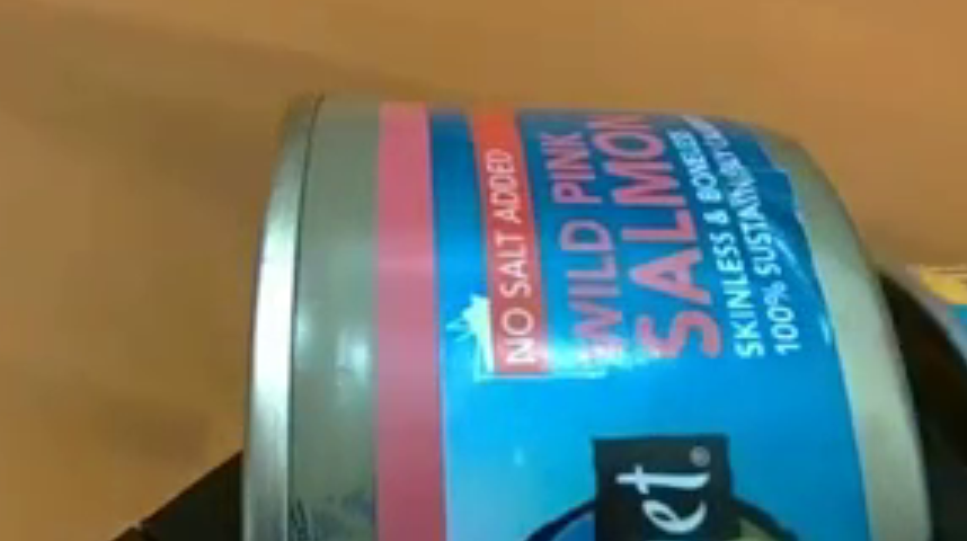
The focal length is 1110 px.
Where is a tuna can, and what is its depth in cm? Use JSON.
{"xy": [590, 512], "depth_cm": 6.8}
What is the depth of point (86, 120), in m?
0.17
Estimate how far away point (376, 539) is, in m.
0.07
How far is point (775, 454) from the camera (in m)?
0.07
